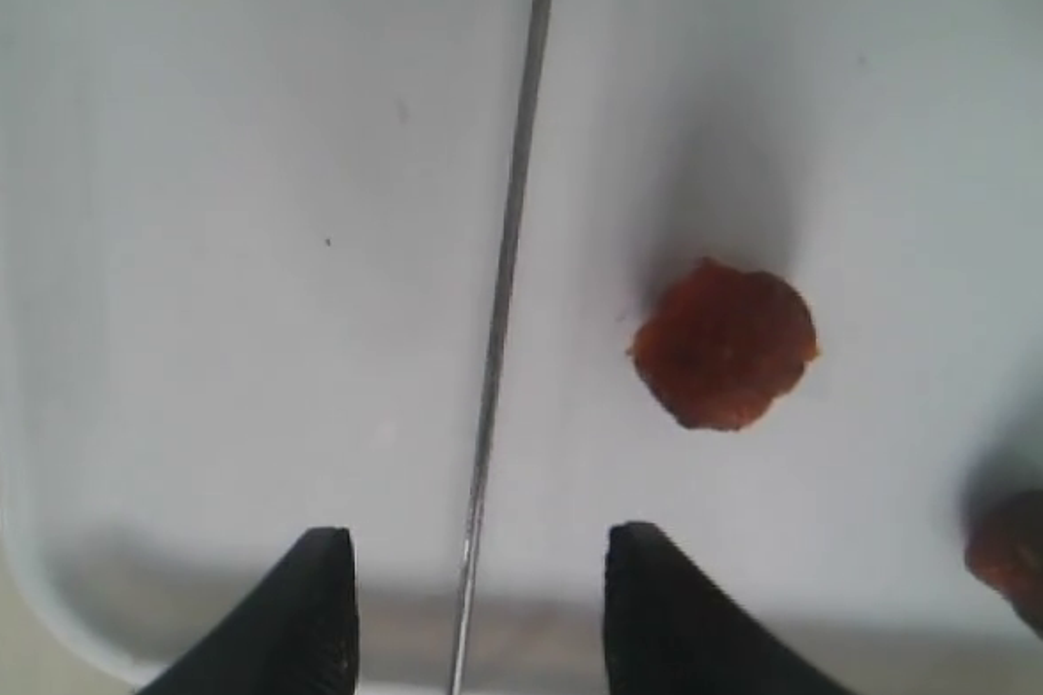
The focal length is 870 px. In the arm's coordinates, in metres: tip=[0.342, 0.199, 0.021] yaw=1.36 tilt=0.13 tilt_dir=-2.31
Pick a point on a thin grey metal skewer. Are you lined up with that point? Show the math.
Thin grey metal skewer: at (469, 589)
Going straight down, the gripper lands at: (500, 487)
Offset right in the picture ≈ -0.005 m
Offset up in the picture ≈ -0.019 m
Picture right, in the arm's axes = (cos(yaw), sin(yaw)) = (cos(1.36), sin(1.36)) = (0.209, 0.978)
Picture up, in the arm's axes = (-sin(yaw), cos(yaw)) = (-0.978, 0.209)
Move = offset right × picture right + offset up × picture up = -0.005 × (0.209, 0.978) + (-0.019) × (-0.978, 0.209) = (0.018, -0.009) m
Target = tip + move = (0.342, 0.199) + (0.018, -0.009) = (0.360, 0.190) m
Length of the move = √(0.018² + (-0.009)²) = 0.02012 m
Lined up (within 0.02 m)? 0.02012 ≥ 0.02, so no
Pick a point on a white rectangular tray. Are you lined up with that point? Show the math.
White rectangular tray: at (236, 160)
Going straight down, the gripper lands at: (500, 487)
Offset right in the picture ≈ -0.044 m
Offset up in the picture ≈ 0.054 m
Picture right, in the arm's axes = (cos(yaw), sin(yaw)) = (cos(1.36), sin(1.36)) = (0.209, 0.978)
Picture up, in the arm's axes = (-sin(yaw), cos(yaw)) = (-0.978, 0.209)
Move = offset right × picture right + offset up × picture up = -0.044 × (0.209, 0.978) + 0.054 × (-0.978, 0.209) = (-0.062, -0.032) m
Target = tip + move = (0.342, 0.199) + (-0.062, -0.032) = (0.280, 0.167) m
Length of the move = √((-0.062)² + (-0.032)²) = 0.070 m
Lined up (within 0.02 m)? 0.070 ≥ 0.02, so no
